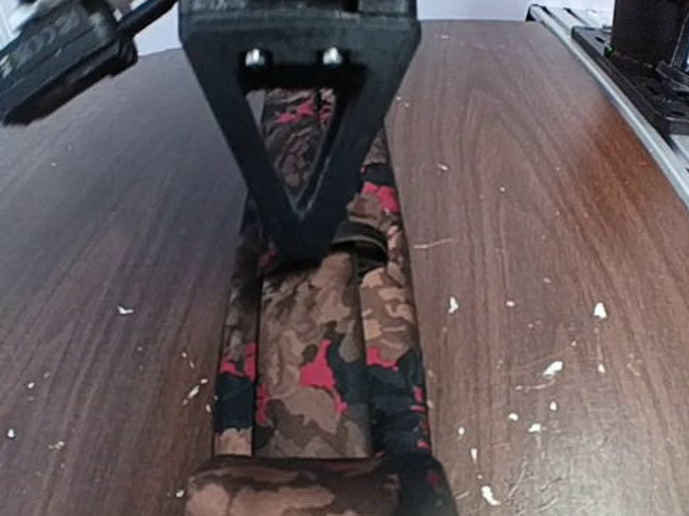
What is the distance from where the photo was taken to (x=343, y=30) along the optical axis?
12.4 cm

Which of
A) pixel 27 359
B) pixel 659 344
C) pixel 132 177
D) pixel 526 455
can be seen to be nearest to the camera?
pixel 526 455

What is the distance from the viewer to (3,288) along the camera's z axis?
0.669 ft

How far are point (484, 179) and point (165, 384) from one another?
16.4cm

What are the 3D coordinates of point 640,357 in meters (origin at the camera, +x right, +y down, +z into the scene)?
(0.098, 0.031, 0.137)

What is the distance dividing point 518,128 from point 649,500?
0.208 metres

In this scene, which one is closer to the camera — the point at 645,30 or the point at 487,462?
the point at 487,462

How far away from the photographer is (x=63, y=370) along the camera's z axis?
0.159 m

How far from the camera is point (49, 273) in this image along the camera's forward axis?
0.678 feet

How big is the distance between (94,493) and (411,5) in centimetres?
17.3

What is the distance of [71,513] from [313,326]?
97 mm

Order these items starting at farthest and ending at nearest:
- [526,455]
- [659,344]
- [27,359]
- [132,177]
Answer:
[132,177]
[27,359]
[659,344]
[526,455]

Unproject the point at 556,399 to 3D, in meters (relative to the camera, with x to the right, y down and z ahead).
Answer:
(0.064, 0.041, 0.131)

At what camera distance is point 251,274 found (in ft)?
0.558

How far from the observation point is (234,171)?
25.0 centimetres

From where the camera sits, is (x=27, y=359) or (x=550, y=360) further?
(x=27, y=359)

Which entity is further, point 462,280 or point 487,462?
point 462,280

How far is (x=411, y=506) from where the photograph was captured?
0.066 m

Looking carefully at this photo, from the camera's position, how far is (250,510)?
0.067 metres

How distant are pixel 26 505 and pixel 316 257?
128 mm

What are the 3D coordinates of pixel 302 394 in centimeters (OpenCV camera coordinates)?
(-1.1, 3.7, 12.7)

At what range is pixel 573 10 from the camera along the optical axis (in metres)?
0.475

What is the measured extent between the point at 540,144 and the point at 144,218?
209 mm
